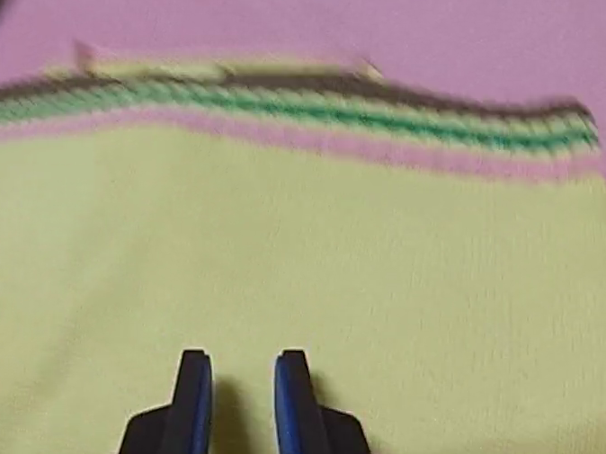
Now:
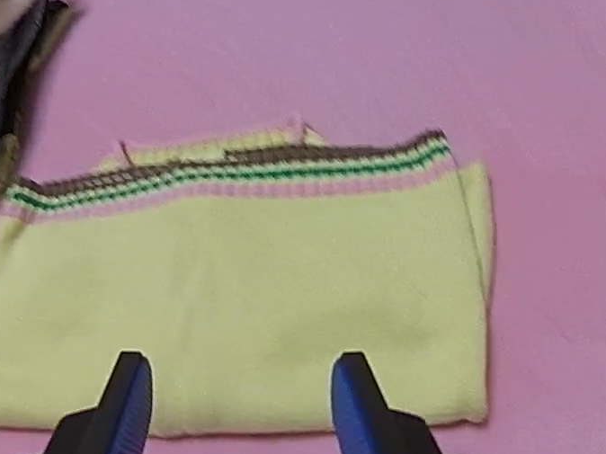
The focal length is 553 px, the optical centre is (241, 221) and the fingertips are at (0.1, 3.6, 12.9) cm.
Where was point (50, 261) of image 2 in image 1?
out of view
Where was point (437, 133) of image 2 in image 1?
[581, 109]
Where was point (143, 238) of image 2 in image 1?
[76, 176]
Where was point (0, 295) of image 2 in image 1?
out of view
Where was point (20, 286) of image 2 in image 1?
out of view
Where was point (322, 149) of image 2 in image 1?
[383, 88]
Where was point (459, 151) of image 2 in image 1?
out of view
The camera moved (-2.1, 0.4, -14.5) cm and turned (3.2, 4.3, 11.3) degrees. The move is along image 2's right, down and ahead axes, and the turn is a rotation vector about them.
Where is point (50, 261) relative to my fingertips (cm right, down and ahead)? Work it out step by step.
Match in image 1: out of view, so can't triangulate
Estimated depth ≈ 34.7 cm
Right of the camera ≈ -12.5 cm
Down from the camera ≈ 2.6 cm
From the fingertips = (right, down, depth) - fingertips = (-12.5, 2.6, 34.7) - (0.1, 3.6, 12.9) = (-12.6, -1.0, 21.8) cm
Between the fingers? no
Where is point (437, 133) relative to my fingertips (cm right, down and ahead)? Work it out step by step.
Match in image 1: (581, 109)
Lens distortion: too large to triangulate
Estimated depth ≈ 32.8 cm
Right of the camera ≈ 12.3 cm
Down from the camera ≈ -5.5 cm
From the fingertips = (right, down, depth) - fingertips = (12.3, -5.5, 32.8) - (0.1, 3.6, 12.9) = (12.2, -9.1, 19.9) cm
Between the fingers? no
